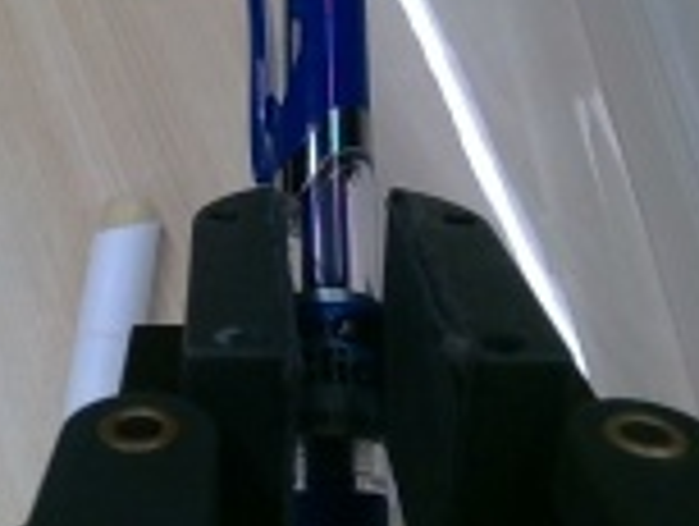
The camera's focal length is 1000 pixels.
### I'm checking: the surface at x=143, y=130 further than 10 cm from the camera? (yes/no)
yes

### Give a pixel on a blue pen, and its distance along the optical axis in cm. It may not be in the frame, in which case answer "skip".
x=308, y=11, 10.2 cm

